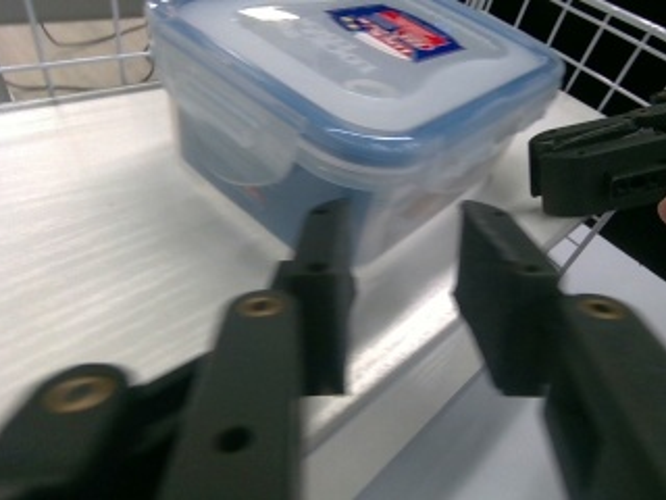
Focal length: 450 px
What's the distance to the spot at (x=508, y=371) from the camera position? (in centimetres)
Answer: 8.4 centimeters.
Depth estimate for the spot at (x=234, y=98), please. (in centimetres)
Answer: 15.7 centimeters.
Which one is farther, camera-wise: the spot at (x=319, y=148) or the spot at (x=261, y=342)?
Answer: The spot at (x=319, y=148).
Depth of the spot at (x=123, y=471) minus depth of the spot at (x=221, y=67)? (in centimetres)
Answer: -9.3 centimeters.
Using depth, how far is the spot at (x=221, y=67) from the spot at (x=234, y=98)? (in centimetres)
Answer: 1.0 centimeters.
